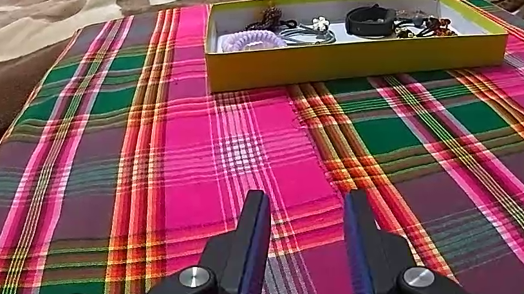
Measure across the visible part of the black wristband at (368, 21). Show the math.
Real size: about 5.2 cm
Edge pixels: (345, 21), (394, 21)
Apparent size = 394 - 345 = 49 px
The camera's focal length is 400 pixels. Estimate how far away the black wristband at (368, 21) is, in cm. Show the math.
Distance from the camera = focal length * real size / apparent size = 400 * 5.2 / 49 = 42.4 cm
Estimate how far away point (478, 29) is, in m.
0.397
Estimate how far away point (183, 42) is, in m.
0.414
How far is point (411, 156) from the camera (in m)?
0.243
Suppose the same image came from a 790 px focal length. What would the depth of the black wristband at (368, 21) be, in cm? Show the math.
Distance from the camera = focal length * real size / apparent size = 790 * 5.2 / 49 = 83.8 cm
